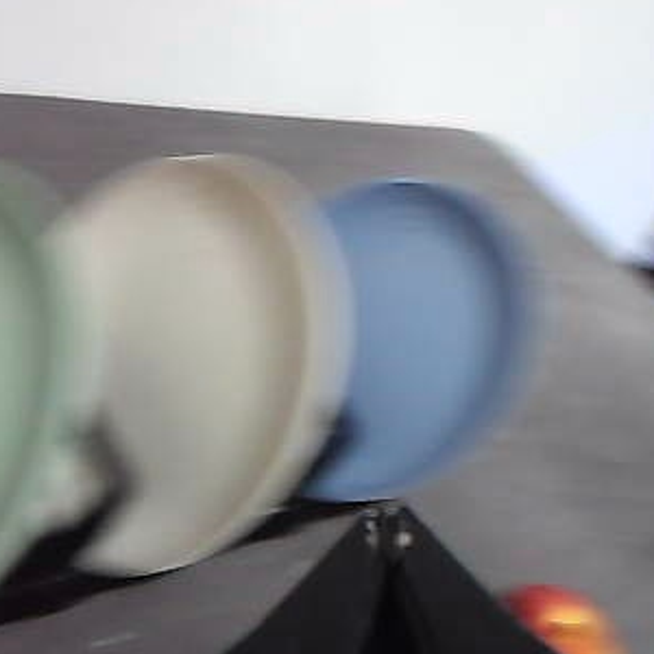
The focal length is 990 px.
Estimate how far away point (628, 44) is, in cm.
125.4
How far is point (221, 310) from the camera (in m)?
0.50
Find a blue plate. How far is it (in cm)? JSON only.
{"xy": [441, 286], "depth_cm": 61.8}
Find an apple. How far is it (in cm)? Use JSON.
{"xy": [561, 618], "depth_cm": 54.2}
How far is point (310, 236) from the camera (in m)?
0.46
